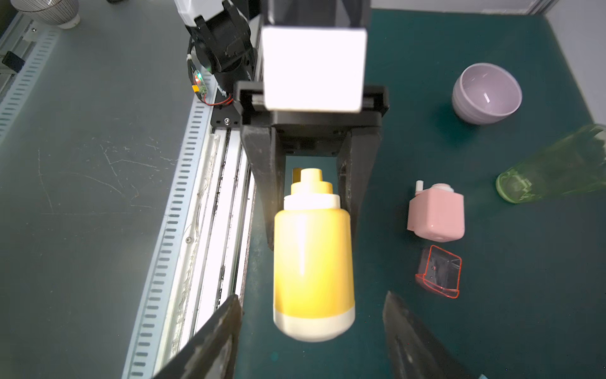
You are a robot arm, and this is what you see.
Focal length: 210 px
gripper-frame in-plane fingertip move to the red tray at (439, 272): 0.217 m to the right, 0.196 m down
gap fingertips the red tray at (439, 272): 0.355 m
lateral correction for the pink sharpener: right
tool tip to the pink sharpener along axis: 0.205 m
